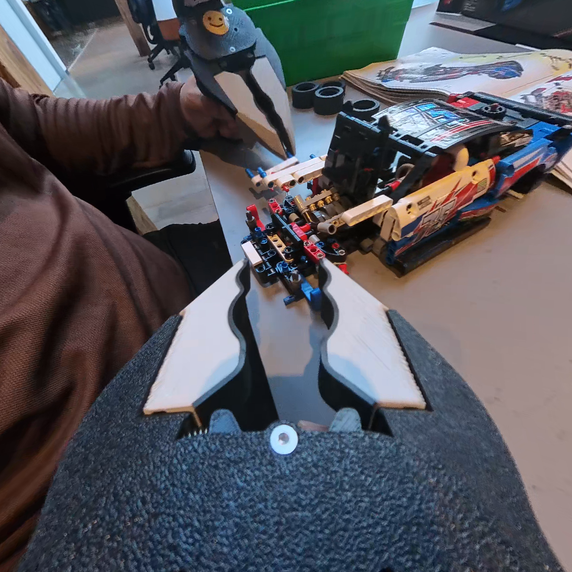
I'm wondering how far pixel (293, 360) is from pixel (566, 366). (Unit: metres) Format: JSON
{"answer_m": 0.163}
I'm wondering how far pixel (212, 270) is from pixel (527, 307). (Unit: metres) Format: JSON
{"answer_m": 0.328}
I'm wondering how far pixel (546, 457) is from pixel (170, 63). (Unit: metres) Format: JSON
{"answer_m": 4.506}
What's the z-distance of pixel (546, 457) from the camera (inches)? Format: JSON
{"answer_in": 4.8}
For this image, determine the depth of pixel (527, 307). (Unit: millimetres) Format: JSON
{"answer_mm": 165}
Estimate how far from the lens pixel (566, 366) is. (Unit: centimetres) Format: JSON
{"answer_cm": 14.3}
